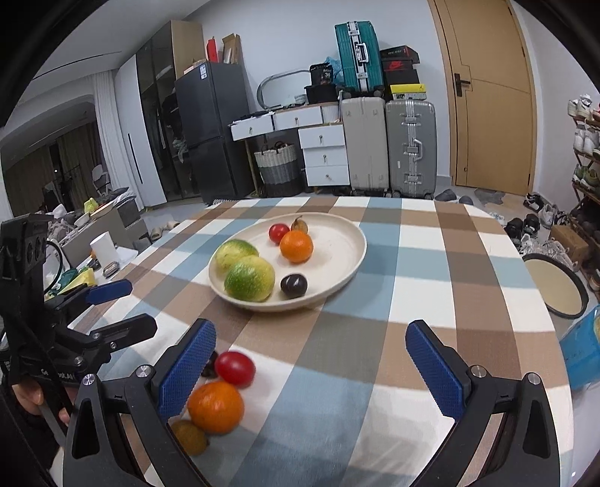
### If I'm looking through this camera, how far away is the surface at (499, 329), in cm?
It's roughly 15.3 cm from the lens.

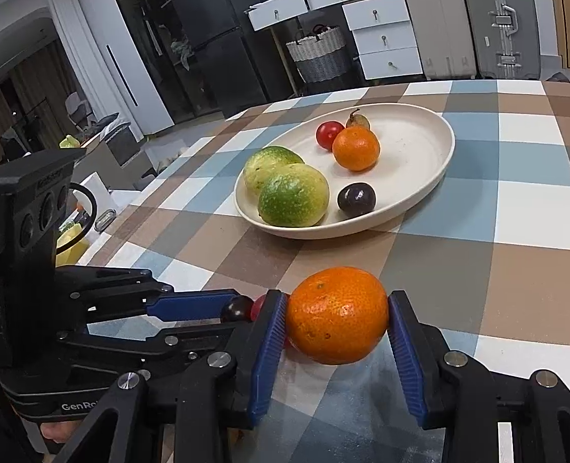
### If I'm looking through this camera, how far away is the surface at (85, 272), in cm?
It's roughly 18.6 cm from the lens.

